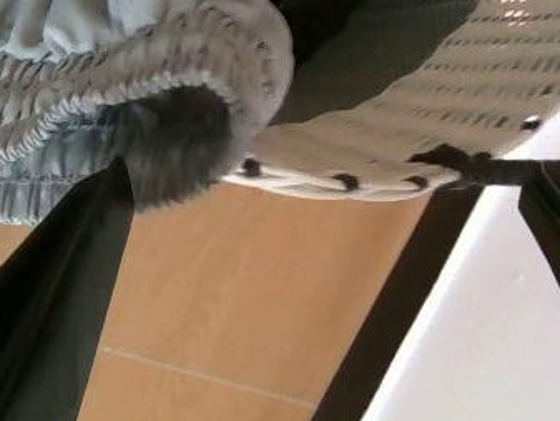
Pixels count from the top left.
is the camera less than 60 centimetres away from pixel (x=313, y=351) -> No.
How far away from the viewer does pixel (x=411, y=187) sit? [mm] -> 242 millimetres.
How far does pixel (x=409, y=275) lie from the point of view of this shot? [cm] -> 80.6 centimetres.
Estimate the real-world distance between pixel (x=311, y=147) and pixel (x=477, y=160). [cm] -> 8.1 centimetres.
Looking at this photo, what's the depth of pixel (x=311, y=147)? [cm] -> 27.1 centimetres.
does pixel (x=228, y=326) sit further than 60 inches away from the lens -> No.
